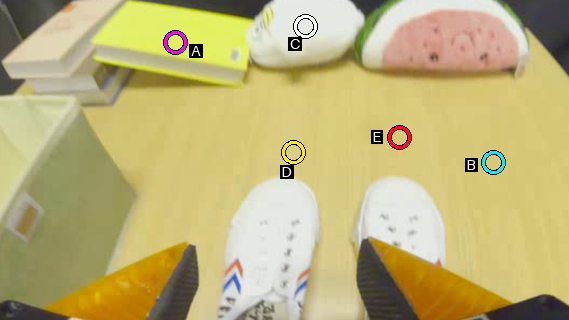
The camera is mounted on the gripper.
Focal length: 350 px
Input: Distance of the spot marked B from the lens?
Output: The camera is 369mm from the spot marked B.
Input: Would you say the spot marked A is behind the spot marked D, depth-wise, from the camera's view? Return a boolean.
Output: True
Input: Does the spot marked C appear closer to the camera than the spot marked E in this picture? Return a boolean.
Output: False
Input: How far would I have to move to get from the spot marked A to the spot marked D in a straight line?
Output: Roughly 288mm in a straight line.
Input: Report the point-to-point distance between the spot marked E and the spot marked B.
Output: Around 128mm.
